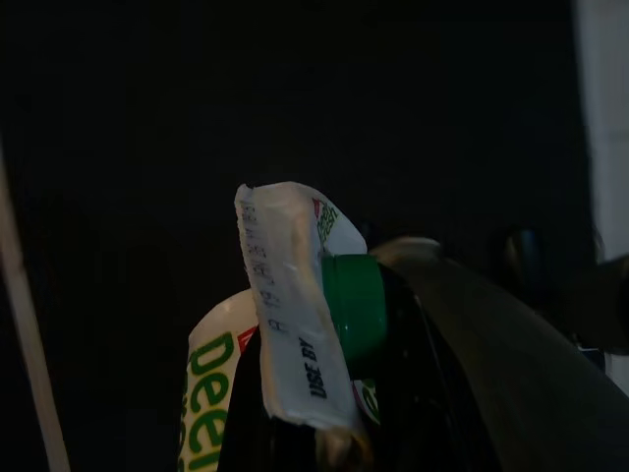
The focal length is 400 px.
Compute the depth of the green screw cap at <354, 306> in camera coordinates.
7.8cm.
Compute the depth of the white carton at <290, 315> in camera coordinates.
6.8cm.
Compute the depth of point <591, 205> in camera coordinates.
60.8cm.
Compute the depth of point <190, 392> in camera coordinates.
11.7cm.
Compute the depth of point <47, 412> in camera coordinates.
59.3cm.
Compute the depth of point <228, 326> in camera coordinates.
11.3cm.
